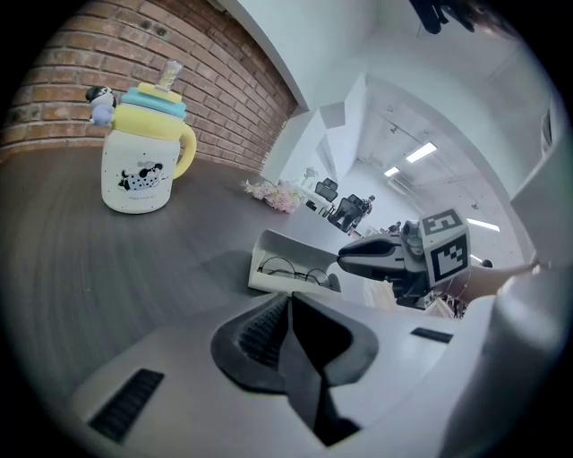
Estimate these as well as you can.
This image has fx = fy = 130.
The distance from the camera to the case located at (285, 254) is 8.8 inches.
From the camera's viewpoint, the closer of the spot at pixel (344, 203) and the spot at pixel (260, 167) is the spot at pixel (260, 167).
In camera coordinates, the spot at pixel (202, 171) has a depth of 16.0 inches.
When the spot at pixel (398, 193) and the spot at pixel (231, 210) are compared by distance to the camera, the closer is the spot at pixel (231, 210).
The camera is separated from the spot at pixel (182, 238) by 6.3 inches.
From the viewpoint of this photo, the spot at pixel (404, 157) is 121.4 inches away.
